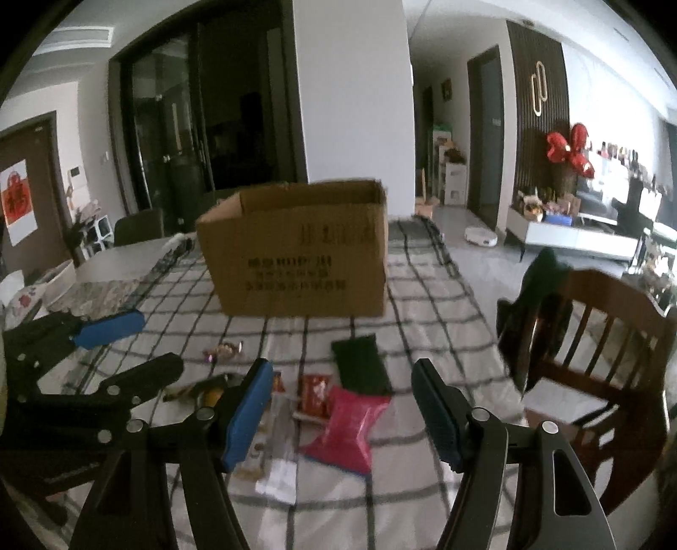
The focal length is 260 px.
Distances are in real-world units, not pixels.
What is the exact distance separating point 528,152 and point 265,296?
8.234 ft

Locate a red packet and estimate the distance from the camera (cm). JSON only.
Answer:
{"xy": [314, 394], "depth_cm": 22.5}

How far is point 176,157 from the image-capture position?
136.7 cm

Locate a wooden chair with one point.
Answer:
(591, 379)

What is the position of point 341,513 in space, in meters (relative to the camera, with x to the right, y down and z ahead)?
(-0.001, 0.166, 0.143)

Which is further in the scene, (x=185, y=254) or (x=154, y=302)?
(x=185, y=254)

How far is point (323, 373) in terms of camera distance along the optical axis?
266 millimetres

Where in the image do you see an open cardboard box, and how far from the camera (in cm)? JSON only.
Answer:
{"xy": [298, 250], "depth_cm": 28.3}

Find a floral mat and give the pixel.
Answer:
(97, 294)

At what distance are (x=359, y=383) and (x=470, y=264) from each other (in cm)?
192.6

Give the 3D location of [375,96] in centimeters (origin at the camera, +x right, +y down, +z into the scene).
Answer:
(17.0, -99.6, 105.7)

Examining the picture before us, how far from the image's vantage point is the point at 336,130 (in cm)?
117.7

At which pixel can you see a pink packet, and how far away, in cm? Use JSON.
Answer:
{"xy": [349, 427], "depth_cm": 18.7}

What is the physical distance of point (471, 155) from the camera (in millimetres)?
2717

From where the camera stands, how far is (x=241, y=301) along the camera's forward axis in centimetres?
33.6

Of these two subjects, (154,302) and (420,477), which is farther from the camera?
(154,302)

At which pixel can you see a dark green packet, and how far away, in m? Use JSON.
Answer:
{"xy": [361, 368], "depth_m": 0.257}

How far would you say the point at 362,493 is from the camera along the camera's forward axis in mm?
157

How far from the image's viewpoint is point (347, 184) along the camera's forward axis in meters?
0.370

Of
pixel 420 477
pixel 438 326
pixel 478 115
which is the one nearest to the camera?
pixel 420 477

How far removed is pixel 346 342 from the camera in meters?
0.291

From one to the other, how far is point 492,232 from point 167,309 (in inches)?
112.01

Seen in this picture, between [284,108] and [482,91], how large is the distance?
2583 mm
